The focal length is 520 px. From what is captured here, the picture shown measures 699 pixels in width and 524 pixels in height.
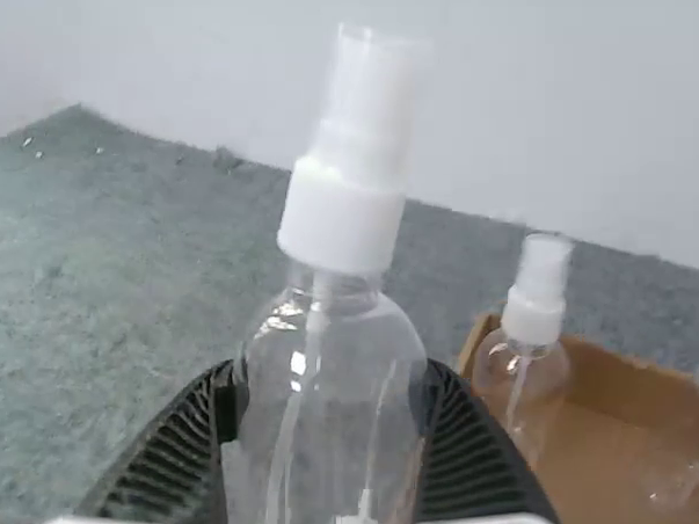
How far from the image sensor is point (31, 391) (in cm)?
41.8

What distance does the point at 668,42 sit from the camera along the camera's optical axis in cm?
49.7

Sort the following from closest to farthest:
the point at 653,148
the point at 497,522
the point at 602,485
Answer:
the point at 497,522
the point at 602,485
the point at 653,148

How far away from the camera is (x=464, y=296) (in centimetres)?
52.4

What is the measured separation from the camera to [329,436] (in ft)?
0.393

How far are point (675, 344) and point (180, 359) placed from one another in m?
0.442

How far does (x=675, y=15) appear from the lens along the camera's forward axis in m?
0.486

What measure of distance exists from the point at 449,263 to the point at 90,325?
35.8 cm

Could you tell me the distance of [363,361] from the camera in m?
0.116

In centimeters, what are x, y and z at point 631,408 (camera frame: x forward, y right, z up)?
(39.9, 21.5, -11.2)

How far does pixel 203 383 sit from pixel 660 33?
0.557 metres

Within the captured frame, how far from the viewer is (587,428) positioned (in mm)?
402

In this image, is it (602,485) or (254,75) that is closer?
(602,485)

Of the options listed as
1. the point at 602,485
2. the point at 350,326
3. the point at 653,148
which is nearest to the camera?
the point at 350,326

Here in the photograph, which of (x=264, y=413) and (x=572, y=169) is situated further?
(x=572, y=169)

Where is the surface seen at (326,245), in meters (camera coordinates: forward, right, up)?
(0.109, -0.005, 0.004)

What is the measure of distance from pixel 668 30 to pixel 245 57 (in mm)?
467

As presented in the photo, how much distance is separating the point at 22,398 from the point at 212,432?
0.391m

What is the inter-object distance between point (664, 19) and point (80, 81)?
767 mm

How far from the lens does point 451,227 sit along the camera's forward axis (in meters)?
0.612

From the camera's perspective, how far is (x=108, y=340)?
467mm

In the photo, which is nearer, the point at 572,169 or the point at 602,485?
the point at 602,485

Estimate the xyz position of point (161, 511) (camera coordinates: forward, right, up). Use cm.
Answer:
(8.4, -3.0, -4.0)
